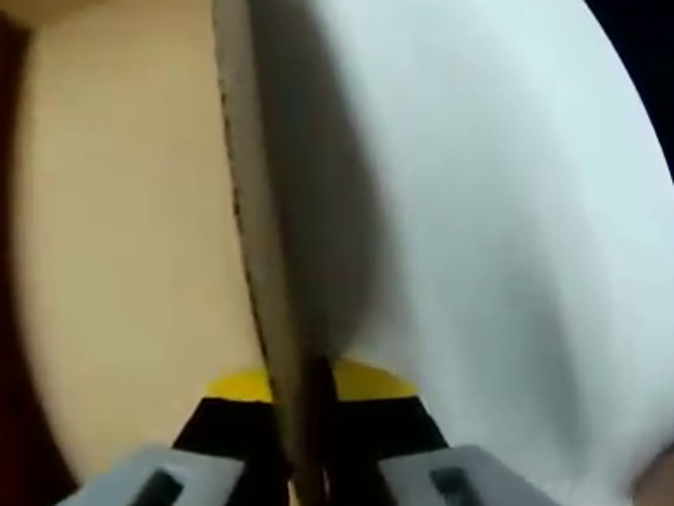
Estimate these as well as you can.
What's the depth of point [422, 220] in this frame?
about 134 mm
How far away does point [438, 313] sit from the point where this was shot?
about 134 mm
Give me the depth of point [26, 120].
about 126 mm
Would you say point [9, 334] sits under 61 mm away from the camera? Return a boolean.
false
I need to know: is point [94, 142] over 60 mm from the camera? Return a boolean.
true
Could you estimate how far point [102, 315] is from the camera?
about 128 mm
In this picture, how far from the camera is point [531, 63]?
about 138 mm
